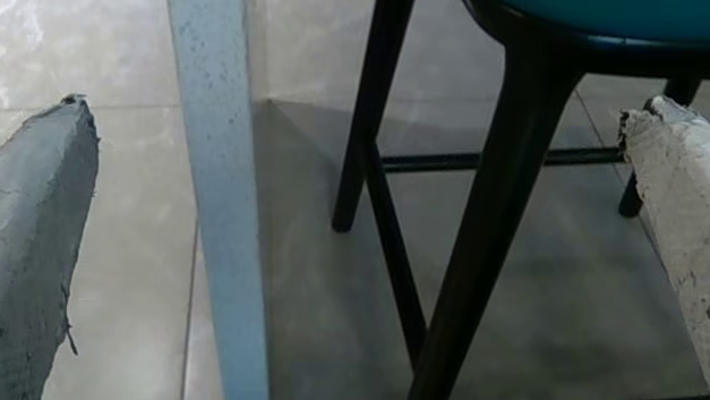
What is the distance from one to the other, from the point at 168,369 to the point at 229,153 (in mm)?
457

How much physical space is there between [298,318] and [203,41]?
54.4 centimetres

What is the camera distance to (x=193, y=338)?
0.852m

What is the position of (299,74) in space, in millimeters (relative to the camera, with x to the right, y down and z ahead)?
(-94, -208, 1202)

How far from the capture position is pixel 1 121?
1089 mm

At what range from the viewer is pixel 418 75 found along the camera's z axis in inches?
48.23

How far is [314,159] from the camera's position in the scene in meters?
1.065

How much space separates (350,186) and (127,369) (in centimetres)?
33.6

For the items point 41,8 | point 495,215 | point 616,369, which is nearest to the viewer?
point 495,215

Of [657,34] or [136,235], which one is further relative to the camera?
[136,235]

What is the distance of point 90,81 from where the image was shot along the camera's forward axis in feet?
3.852

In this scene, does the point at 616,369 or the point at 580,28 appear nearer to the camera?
the point at 580,28

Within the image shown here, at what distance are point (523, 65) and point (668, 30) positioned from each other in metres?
0.086

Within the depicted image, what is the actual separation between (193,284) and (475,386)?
1.169ft

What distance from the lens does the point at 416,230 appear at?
3.236ft

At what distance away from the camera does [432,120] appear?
114.3 cm

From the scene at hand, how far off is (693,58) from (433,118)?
78.5cm

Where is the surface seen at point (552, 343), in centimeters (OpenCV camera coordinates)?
(22.6, 16.6, 88.0)

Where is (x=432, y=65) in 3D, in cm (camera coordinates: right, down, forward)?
(12.7, -22.9, 124.7)

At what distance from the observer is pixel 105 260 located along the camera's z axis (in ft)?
3.017

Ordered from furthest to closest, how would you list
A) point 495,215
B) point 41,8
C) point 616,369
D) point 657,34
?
point 41,8, point 616,369, point 495,215, point 657,34

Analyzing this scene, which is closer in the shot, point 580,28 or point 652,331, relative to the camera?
point 580,28

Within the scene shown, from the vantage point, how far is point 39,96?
1136 millimetres
